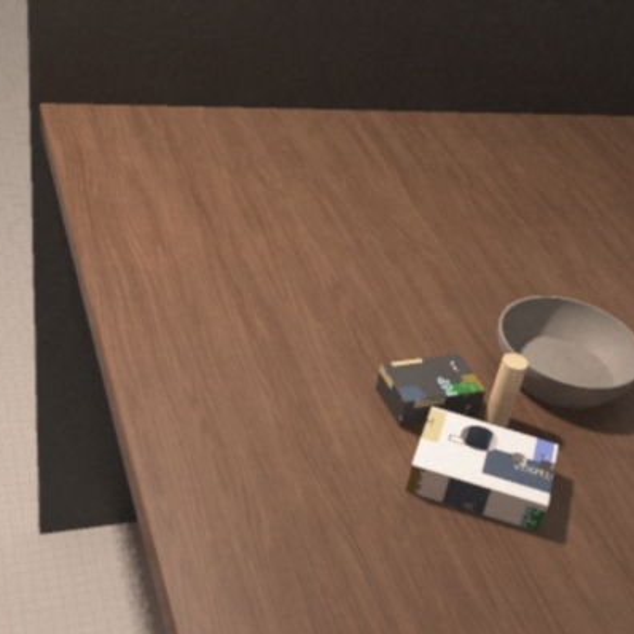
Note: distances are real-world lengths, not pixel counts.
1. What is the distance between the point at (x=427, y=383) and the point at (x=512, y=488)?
~138 mm
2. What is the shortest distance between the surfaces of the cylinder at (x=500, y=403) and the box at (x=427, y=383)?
~6 mm
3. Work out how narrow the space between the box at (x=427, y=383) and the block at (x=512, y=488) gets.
~10 mm
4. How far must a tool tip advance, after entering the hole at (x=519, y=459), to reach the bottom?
~10 mm
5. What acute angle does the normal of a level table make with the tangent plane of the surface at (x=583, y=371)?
~90 degrees
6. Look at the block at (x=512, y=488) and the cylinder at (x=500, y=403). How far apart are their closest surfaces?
~35 mm
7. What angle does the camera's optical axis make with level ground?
~35 degrees
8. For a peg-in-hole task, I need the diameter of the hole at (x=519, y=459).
~16 mm
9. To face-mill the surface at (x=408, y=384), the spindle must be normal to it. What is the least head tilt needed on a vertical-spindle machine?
~1 degree
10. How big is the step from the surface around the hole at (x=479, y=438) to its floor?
~25 mm
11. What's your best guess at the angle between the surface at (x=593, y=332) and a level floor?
~63 degrees
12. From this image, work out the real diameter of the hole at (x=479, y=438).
~33 mm
